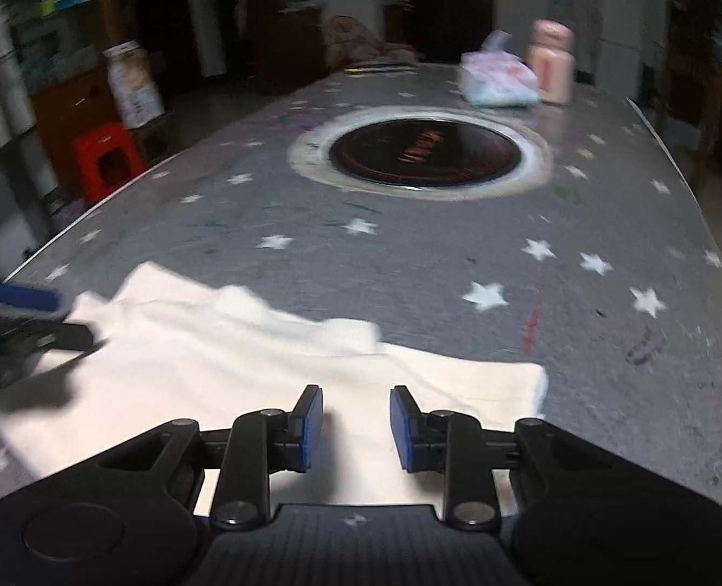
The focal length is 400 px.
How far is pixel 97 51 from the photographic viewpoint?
5.468ft

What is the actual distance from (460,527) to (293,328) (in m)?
0.18

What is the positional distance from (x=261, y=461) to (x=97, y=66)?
99.64 inches

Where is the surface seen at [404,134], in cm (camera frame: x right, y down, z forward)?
(5.9, -21.1, 50.4)

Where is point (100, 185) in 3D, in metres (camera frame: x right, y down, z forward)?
(-1.269, -0.529, 1.622)

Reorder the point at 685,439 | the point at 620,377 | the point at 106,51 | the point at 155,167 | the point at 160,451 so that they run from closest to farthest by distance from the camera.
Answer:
the point at 160,451 → the point at 685,439 → the point at 620,377 → the point at 155,167 → the point at 106,51

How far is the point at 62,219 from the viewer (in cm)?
144.3

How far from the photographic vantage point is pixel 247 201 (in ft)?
1.25

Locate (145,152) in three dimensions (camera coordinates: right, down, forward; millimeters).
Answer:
(-1160, -767, 1862)

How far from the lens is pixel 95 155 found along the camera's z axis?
5.157 ft

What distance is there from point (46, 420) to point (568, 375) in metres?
0.30

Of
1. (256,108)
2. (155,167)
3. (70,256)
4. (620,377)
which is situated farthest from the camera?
(256,108)

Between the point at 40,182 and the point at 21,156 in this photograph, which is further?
the point at 40,182

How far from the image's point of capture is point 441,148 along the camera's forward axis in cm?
46.0

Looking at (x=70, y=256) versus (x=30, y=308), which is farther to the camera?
(x=70, y=256)

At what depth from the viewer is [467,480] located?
0.217 ft

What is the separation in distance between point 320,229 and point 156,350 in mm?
166

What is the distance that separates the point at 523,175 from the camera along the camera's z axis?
0.39 metres

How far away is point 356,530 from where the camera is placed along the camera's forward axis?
52mm

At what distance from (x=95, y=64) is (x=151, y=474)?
8.492 ft

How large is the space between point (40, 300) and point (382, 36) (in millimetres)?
4417

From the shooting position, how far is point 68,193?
151.9cm
